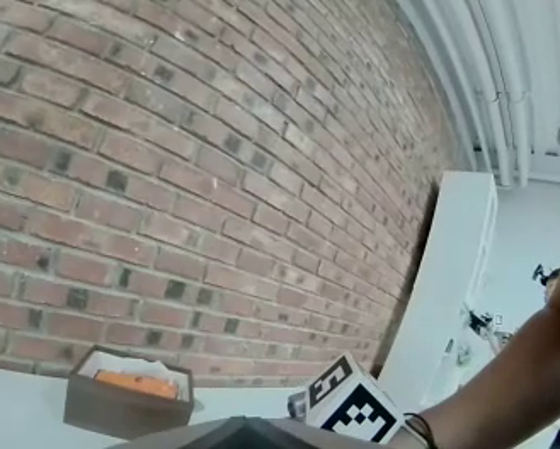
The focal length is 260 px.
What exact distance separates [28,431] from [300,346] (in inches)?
30.36

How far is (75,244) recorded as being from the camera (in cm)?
38.6

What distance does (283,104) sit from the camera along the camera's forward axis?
2.260 feet

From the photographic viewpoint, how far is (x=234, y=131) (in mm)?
597

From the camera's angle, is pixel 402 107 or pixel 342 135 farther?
pixel 402 107

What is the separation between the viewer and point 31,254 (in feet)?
1.088

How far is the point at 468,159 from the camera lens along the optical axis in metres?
2.041

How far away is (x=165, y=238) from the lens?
0.503 metres

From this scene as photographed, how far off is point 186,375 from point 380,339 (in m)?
1.114

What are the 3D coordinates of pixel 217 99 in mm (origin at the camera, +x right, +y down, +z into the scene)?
(-132, -285, 565)

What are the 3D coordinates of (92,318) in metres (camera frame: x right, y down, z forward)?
(-0.366, 0.169, 0.399)

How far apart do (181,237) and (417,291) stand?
116.3 cm

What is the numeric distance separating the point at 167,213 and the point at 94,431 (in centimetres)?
42.7

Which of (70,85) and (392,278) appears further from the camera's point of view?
(392,278)

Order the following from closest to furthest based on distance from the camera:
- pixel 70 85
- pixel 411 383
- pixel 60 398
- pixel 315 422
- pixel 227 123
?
pixel 315 422
pixel 60 398
pixel 70 85
pixel 227 123
pixel 411 383

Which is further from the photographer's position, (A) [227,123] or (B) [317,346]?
(B) [317,346]

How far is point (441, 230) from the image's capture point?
1253mm

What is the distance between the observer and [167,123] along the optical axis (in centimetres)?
49.7

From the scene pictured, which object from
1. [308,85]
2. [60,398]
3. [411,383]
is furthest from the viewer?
[411,383]

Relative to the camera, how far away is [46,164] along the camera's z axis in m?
0.352

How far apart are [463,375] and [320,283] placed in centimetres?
114.4

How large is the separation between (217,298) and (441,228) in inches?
47.20

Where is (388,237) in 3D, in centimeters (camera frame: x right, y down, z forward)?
(47.8, 4.3, 112.1)
